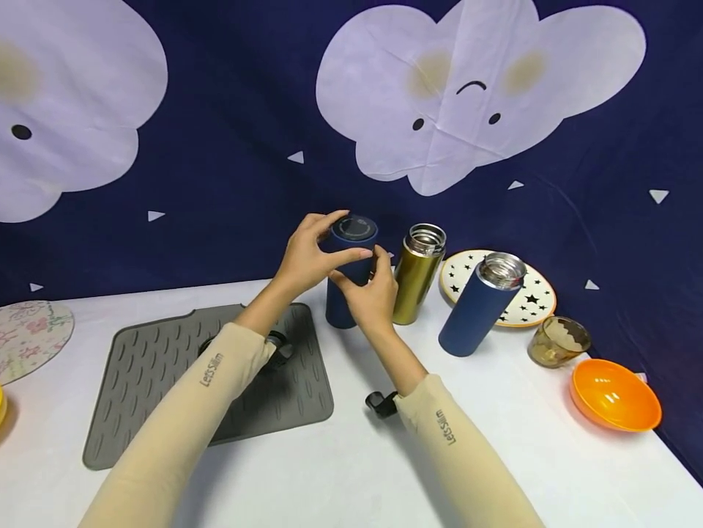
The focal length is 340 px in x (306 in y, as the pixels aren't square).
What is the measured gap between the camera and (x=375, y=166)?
51.8 cm

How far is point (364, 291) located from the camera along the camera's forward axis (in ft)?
1.517

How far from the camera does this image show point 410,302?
588 mm

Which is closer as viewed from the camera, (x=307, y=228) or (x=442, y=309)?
(x=307, y=228)

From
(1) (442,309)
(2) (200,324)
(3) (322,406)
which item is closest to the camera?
(3) (322,406)

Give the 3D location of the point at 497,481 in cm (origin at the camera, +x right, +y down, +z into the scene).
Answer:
(14.6, 24.2, 34.8)

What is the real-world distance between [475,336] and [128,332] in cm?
55.5

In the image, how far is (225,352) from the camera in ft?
1.123

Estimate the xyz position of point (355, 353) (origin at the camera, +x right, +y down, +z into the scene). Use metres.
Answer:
(0.007, 0.166, 0.577)

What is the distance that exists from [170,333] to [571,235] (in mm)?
724

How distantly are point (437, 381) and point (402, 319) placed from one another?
0.221 meters

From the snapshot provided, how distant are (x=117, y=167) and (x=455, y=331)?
1.771ft

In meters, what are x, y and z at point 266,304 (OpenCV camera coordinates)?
(-0.096, 0.050, 0.388)

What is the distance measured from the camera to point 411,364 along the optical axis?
420 millimetres

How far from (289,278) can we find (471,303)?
0.269 meters

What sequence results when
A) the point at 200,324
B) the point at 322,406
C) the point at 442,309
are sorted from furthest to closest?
1. the point at 442,309
2. the point at 200,324
3. the point at 322,406

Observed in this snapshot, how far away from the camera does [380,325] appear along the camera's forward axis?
1.449 ft

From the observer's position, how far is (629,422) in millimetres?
498

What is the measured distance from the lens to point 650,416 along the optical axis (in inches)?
19.25

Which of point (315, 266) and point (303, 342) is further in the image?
point (303, 342)

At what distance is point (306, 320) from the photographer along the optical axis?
60.5 cm

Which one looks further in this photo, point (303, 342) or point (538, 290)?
point (538, 290)

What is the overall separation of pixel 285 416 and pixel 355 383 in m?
0.116
